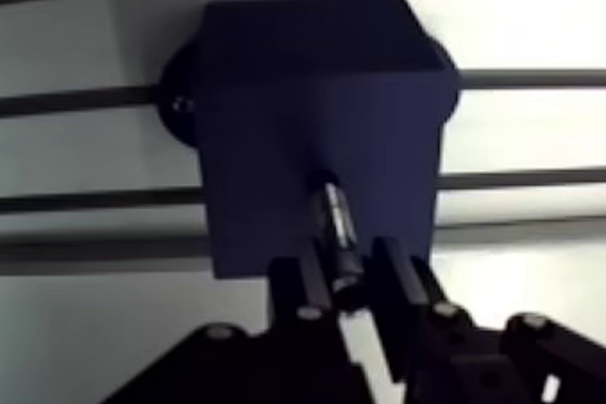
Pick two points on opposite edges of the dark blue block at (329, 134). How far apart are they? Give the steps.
Real size ≈ 7.3 cm
Endpoints: (196, 141), (441, 129)
Size in pixels = sqrt((441 - 196)^2 + (141 - 129)^2) = 245 px
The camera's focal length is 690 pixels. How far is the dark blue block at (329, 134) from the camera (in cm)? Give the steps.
Depth = focal length * real size / size in pixels = 690 * 7.3 / 245 = 20.6 cm
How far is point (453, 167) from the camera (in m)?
0.286
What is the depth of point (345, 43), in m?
0.208
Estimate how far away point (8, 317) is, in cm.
33.6
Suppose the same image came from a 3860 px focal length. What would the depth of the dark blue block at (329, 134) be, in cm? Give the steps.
Depth = focal length * real size / size in pixels = 3860 * 7.3 / 245 = 115.0 cm
